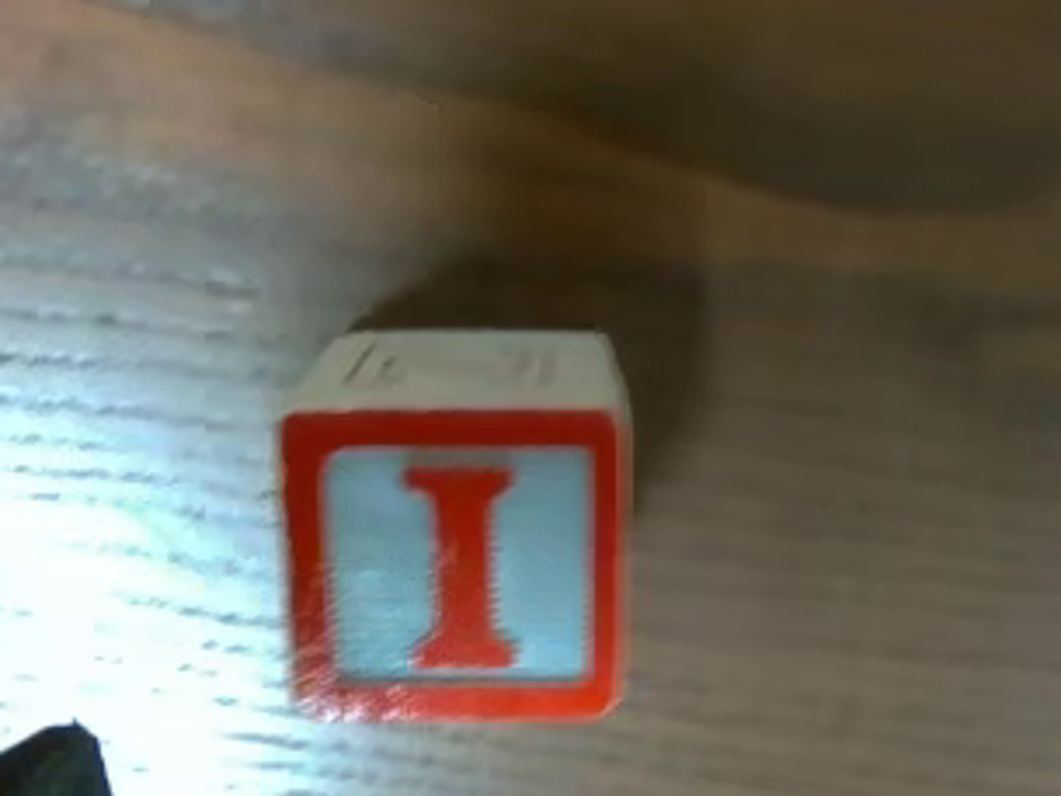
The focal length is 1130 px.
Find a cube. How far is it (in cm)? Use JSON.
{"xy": [460, 432], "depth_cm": 9.5}
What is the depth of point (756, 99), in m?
0.119
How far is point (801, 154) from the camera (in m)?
0.121
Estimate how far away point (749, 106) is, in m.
0.119
